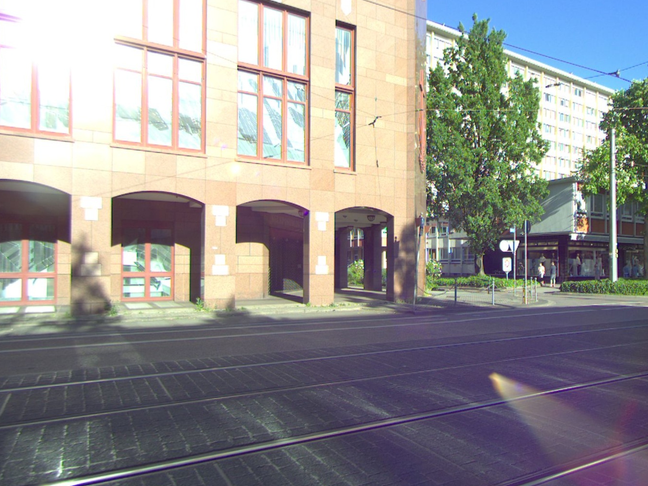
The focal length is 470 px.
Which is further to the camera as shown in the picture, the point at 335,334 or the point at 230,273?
the point at 230,273

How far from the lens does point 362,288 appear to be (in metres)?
21.8

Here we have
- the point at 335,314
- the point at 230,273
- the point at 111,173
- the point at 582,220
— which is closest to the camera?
the point at 335,314

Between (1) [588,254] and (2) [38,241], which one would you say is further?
(1) [588,254]

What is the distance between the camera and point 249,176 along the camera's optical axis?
1642cm

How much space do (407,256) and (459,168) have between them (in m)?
17.9

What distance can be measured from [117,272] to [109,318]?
5.22 m

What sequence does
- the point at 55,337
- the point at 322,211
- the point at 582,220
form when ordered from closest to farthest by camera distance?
the point at 55,337 < the point at 322,211 < the point at 582,220

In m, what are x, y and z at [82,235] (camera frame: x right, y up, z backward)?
(-6.89, 0.19, -14.21)

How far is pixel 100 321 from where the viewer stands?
1221 cm

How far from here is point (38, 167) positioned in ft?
45.3

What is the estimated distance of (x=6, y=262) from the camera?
53.3 ft

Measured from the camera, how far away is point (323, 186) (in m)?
17.7

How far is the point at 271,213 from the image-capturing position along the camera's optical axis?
68.0 ft

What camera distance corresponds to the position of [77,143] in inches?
561

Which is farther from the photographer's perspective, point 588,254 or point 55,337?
point 588,254

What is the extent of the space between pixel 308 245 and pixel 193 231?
15.0 feet

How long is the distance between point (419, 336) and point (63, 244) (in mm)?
13481

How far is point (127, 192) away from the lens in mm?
17614

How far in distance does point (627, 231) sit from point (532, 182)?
12.2 meters

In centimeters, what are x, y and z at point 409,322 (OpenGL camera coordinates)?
(210, -186, -1135)

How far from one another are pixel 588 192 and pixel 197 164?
32185 mm

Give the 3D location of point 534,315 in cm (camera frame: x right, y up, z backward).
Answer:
(583, -194, -1270)
